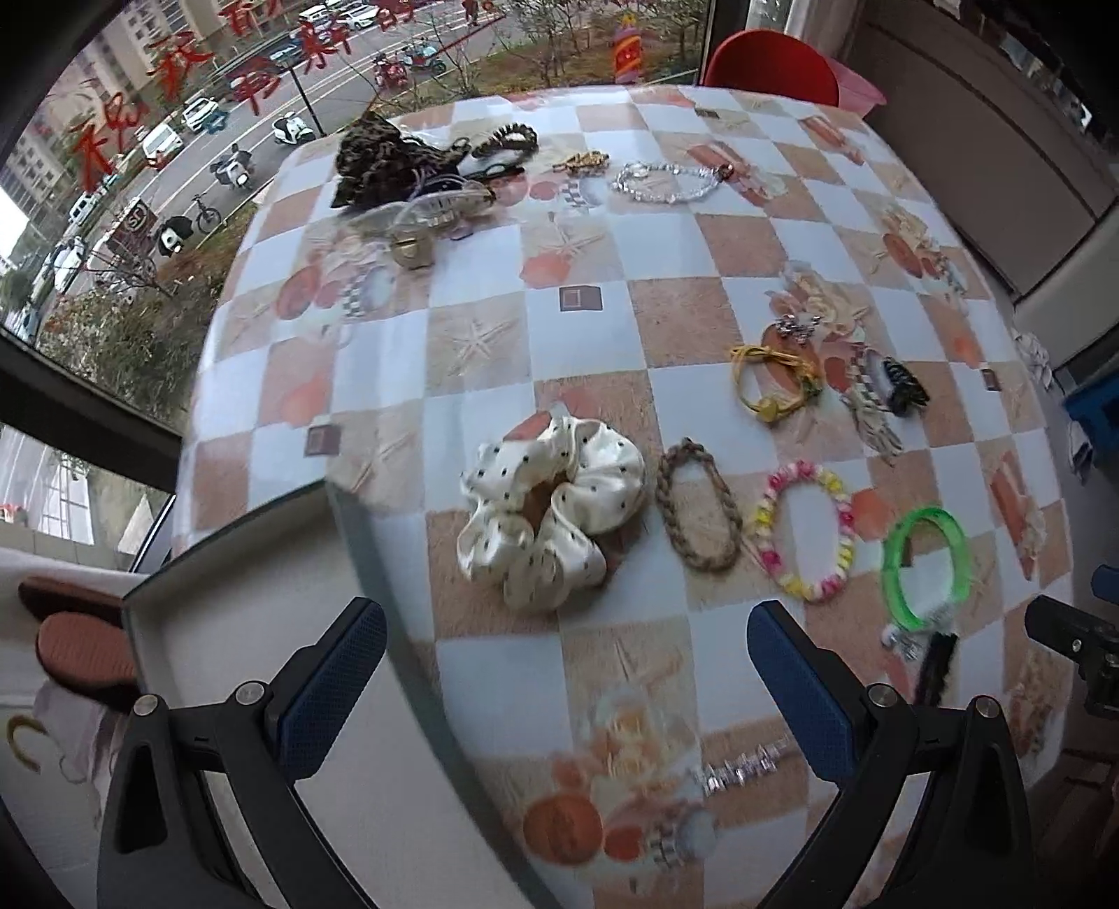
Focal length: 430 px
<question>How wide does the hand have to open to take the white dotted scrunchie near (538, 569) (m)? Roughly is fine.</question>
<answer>About 0.06 m.</answer>
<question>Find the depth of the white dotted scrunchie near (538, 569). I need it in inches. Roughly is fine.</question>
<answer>About 6 in.</answer>
